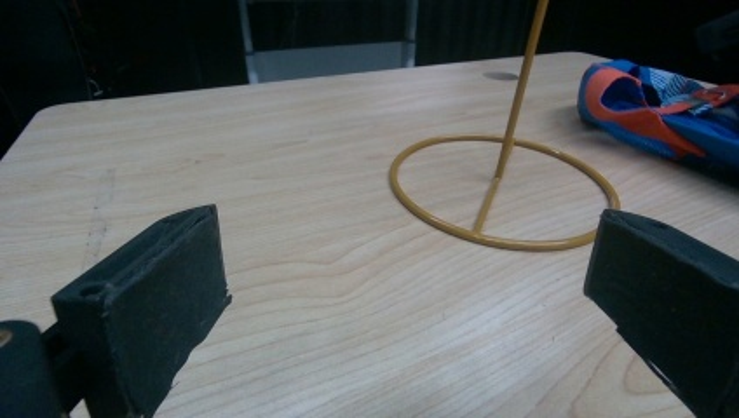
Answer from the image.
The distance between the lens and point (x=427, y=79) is 520 mm.
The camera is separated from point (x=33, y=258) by 209 mm.
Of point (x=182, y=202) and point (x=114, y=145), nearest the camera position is point (x=182, y=202).
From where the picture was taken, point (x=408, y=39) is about 1818 mm away.
